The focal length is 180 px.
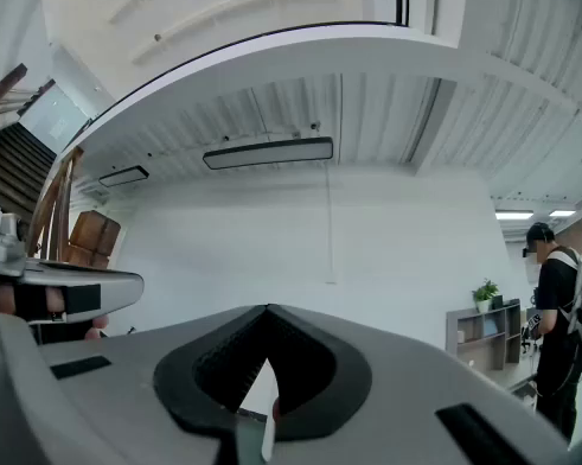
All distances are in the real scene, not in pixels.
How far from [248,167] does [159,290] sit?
1864 mm

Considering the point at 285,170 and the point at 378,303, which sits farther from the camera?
the point at 285,170

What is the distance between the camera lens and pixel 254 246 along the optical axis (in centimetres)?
177.3

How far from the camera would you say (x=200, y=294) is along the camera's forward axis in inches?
64.37

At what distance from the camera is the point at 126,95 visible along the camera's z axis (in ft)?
3.660

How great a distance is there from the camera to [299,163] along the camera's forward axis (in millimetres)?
2062

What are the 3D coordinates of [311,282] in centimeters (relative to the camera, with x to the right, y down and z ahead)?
(17.9, 44.1, 155.3)

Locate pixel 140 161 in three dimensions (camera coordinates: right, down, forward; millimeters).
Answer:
(-2190, -1007, 1938)

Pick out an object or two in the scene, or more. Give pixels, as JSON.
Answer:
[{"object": "person", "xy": [555, 319]}]

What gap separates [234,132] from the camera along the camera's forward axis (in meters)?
1.619

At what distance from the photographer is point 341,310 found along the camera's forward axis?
4.671 feet

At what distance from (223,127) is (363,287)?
6.604 ft

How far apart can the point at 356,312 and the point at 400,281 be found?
46.0cm

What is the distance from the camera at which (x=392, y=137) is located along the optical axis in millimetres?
1561

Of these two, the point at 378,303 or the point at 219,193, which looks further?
the point at 219,193

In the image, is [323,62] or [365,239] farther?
[365,239]

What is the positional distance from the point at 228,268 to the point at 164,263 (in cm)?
90.4

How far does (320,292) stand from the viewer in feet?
4.951
